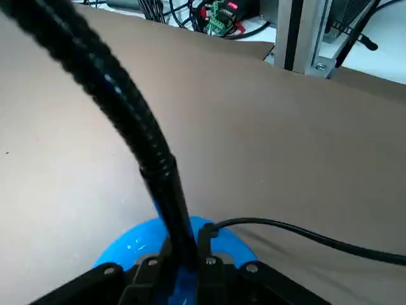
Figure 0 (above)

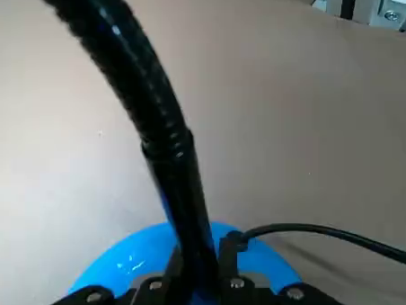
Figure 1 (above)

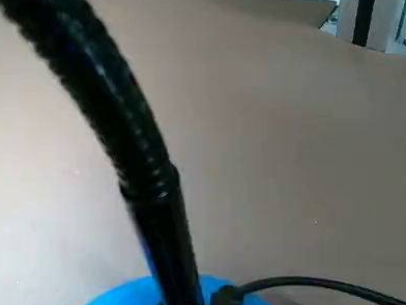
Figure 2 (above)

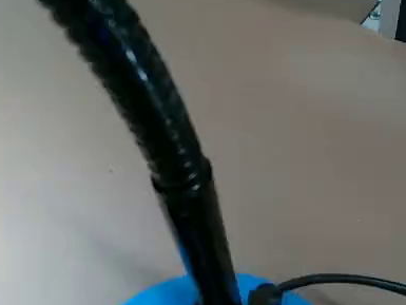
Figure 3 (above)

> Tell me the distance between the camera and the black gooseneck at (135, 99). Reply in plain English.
Approximately 6.4 cm.
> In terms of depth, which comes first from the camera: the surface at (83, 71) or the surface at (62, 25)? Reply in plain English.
I'd say the surface at (62, 25).
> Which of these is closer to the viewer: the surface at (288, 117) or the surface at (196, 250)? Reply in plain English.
The nearer one is the surface at (196, 250).
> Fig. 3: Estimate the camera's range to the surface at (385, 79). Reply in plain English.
Roughly 26.6 cm.
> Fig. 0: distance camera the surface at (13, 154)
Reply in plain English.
Its depth is about 29.0 cm.
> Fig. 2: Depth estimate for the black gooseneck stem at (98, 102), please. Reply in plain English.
Roughly 6.2 cm from the viewpoint.
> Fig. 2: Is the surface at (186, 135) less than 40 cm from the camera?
yes
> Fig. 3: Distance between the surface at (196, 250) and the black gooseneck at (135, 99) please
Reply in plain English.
About 3.8 cm, straight-line.
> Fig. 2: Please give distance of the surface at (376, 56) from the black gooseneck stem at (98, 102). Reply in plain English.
27.2 cm
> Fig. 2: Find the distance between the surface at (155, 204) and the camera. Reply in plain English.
Looks like 7.6 cm.
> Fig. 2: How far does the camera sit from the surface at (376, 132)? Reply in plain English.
It's about 24.6 cm away.
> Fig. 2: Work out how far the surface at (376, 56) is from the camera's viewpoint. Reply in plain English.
Its depth is about 28.7 cm.
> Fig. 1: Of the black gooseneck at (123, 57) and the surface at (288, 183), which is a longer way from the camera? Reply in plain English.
The more distant is the surface at (288, 183).
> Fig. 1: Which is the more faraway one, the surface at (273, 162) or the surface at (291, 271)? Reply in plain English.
the surface at (273, 162)
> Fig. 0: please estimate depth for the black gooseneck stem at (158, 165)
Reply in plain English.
7.3 cm, roughly.
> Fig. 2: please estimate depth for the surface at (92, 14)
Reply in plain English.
5.9 cm.
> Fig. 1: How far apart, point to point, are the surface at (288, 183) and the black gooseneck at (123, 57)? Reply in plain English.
~17.3 cm
